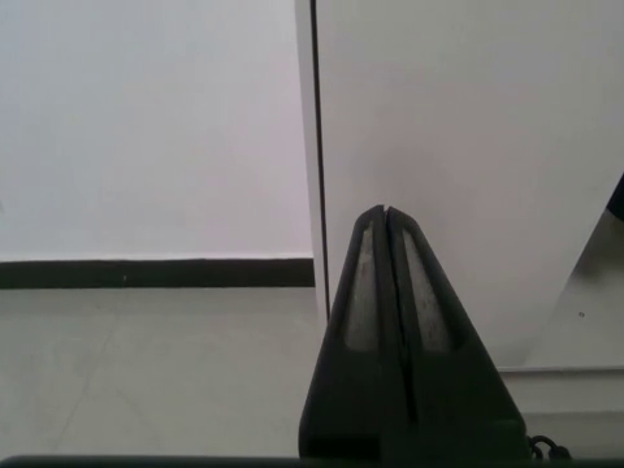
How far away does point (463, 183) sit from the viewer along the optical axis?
0.300m

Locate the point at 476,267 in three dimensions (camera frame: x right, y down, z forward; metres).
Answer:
(0.142, 0.029, 0.358)

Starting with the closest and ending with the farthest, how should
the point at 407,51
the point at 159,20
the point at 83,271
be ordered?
1. the point at 407,51
2. the point at 159,20
3. the point at 83,271

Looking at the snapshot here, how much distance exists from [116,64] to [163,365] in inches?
16.83

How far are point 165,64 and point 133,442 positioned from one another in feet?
1.613

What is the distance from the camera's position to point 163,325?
726 mm

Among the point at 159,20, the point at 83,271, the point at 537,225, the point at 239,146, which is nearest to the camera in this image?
the point at 537,225

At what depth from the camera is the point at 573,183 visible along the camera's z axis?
0.300m

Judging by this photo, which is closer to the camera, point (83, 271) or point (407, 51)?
point (407, 51)

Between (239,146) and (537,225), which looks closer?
(537,225)

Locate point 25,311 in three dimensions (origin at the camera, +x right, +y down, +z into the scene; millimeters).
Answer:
(-487, 133, 770)

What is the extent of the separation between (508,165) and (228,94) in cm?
37.5

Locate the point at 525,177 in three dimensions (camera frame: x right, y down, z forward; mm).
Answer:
(154, -41, 296)

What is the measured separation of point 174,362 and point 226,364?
8.2 centimetres

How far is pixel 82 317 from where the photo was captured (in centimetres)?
75.0

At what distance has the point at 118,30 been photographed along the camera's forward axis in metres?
0.508

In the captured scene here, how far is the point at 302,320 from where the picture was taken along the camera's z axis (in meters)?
0.714

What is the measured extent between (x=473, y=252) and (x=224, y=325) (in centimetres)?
48.2

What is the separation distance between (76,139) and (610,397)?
32.35 inches

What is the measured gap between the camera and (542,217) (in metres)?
0.321

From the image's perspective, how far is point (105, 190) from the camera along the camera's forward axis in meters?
0.660

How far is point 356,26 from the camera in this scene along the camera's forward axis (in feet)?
0.754

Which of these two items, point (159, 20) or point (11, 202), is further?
point (11, 202)
